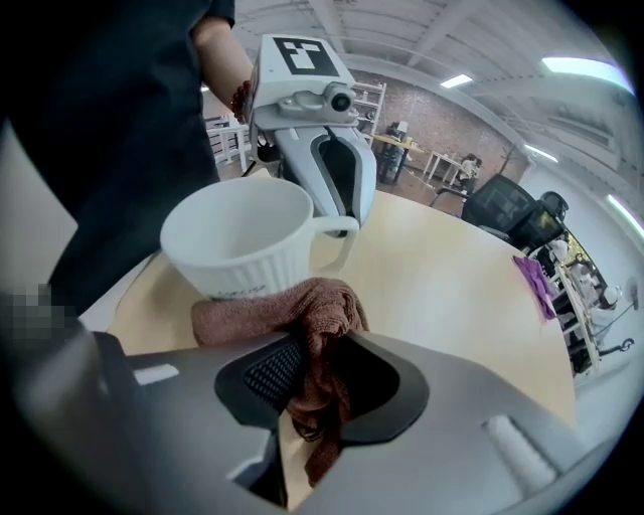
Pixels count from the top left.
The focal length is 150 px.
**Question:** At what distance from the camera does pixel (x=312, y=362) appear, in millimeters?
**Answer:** The camera is 90 millimetres from pixel (x=312, y=362).

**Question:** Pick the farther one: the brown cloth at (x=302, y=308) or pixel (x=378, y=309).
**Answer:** Pixel (x=378, y=309), by depth.

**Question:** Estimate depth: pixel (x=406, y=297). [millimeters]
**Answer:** The depth is 174 millimetres.

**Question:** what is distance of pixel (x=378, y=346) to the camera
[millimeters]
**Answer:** The camera is 72 millimetres from pixel (x=378, y=346).

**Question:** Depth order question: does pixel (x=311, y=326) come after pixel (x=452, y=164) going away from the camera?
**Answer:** no

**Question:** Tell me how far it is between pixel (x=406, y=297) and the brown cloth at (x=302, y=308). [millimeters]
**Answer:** About 138 millimetres apart.

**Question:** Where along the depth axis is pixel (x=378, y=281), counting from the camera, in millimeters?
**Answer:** Pixel (x=378, y=281) sits about 185 millimetres away.

